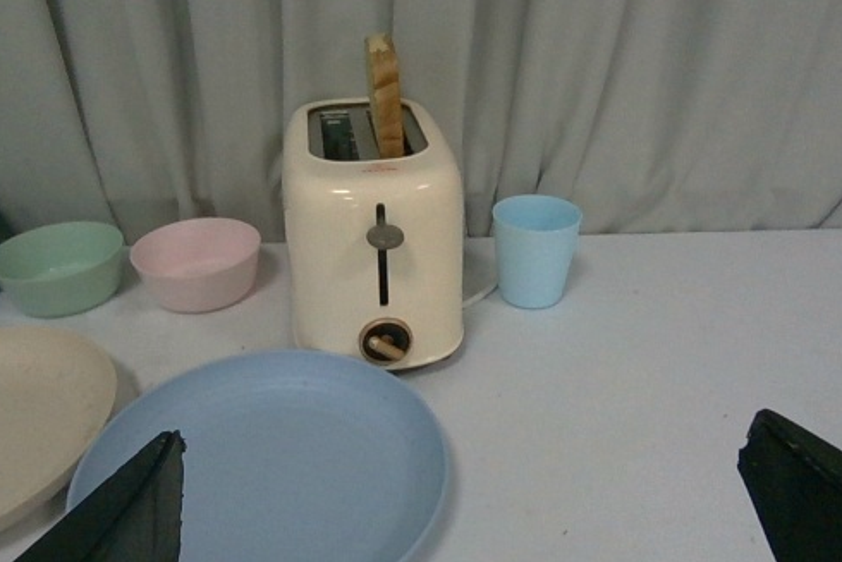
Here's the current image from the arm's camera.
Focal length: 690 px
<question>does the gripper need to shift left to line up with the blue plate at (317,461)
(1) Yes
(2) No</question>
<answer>1</answer>
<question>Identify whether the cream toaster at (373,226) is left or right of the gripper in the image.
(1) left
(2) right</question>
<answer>1</answer>
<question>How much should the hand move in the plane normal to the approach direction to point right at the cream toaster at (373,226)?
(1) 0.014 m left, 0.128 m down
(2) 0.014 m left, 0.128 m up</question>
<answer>1</answer>
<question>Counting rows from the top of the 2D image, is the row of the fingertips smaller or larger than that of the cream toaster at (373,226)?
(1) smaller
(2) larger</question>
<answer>2</answer>
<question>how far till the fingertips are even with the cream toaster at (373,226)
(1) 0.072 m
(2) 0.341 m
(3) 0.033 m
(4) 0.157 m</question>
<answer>2</answer>
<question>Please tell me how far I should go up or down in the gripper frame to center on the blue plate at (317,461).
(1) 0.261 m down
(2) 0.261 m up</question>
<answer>1</answer>
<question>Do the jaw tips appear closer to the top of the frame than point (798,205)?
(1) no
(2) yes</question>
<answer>1</answer>
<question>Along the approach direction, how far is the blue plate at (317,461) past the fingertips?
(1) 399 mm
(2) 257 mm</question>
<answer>2</answer>
